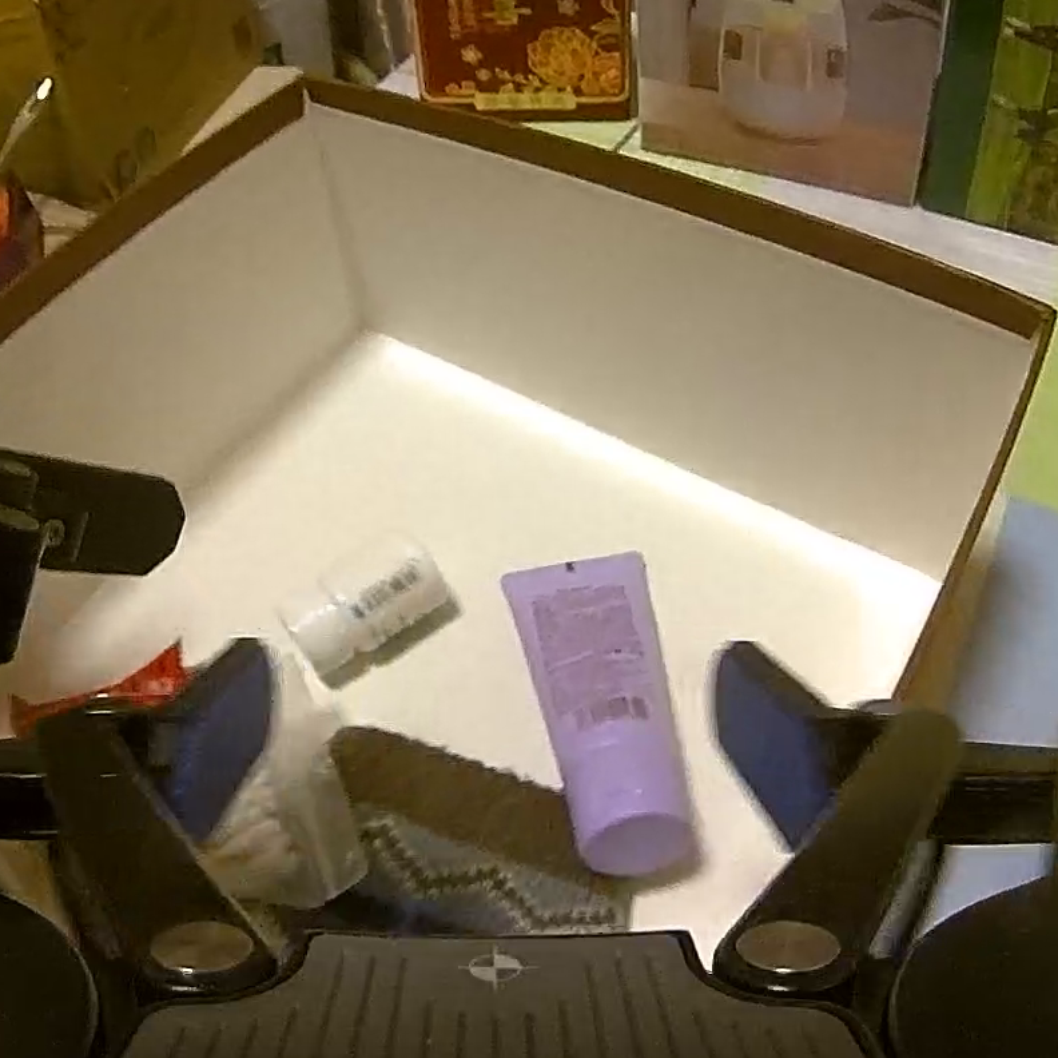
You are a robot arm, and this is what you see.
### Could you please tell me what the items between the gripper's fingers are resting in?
An open box with a white interior

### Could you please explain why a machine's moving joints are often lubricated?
Lubrication reduces friction and wear between the moving parts.

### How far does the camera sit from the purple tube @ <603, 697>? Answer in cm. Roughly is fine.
In this image, the depth of the purple tube @ <603, 697> is roughly 25 centimeters.

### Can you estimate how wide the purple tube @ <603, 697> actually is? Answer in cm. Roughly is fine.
The purple tube @ <603, 697> is approximately 3 centimeters in width.

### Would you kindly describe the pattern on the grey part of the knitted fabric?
It has a dark zigzag line running across it.

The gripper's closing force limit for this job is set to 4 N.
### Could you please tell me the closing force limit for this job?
4 N

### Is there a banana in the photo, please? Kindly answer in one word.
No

